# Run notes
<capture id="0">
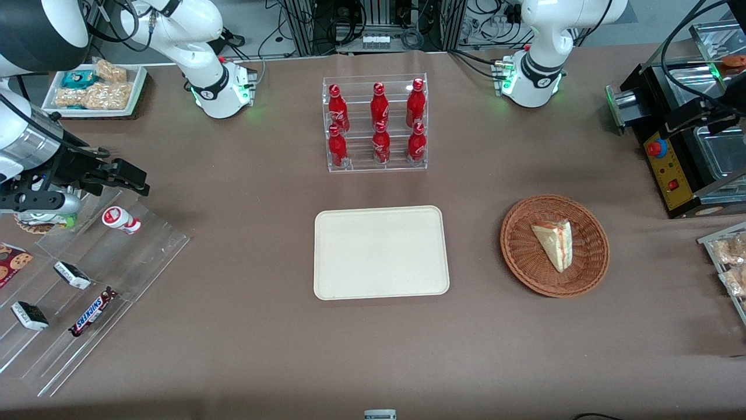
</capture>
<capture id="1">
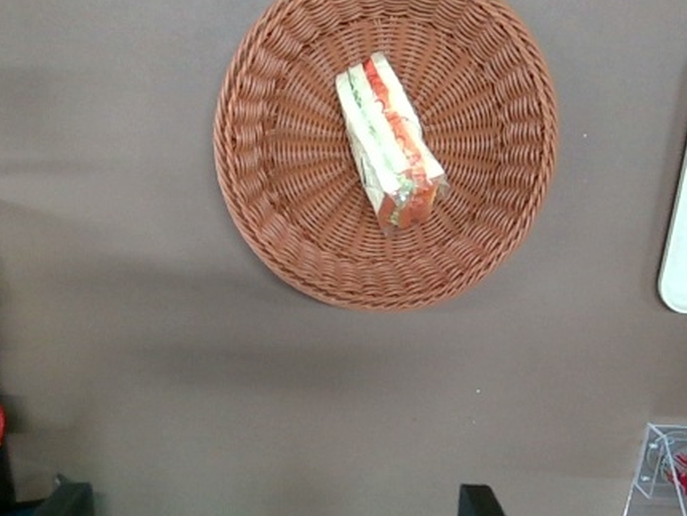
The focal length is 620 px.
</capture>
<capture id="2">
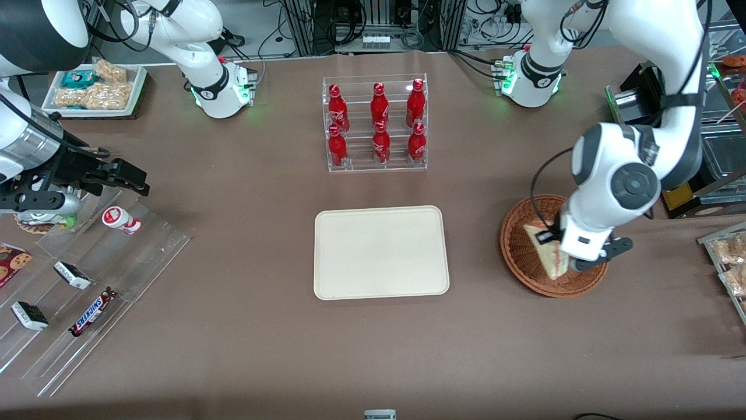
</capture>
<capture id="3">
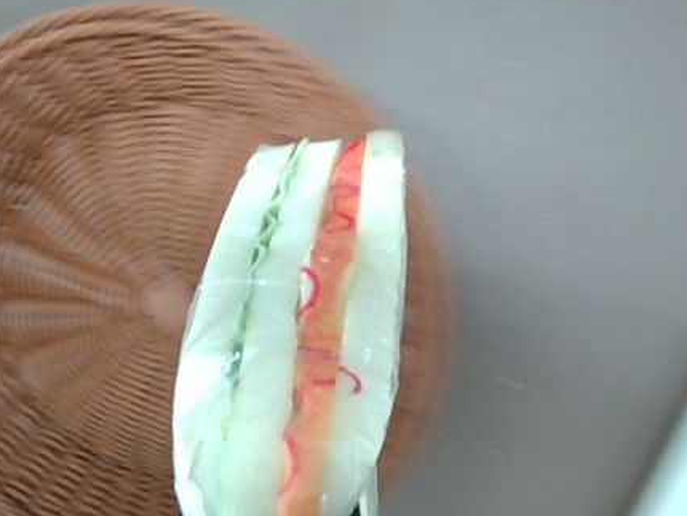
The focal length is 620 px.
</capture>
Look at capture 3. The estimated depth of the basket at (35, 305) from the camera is 13.3 inches.
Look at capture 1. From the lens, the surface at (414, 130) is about 19.1 inches away.
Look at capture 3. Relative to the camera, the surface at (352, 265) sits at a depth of 5.8 inches.
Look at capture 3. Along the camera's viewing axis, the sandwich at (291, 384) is 5.1 inches out.
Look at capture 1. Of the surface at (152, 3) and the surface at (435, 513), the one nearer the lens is the surface at (152, 3).
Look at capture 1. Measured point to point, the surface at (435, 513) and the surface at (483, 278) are 10.7 inches apart.
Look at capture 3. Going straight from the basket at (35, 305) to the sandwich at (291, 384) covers 10.3 inches.
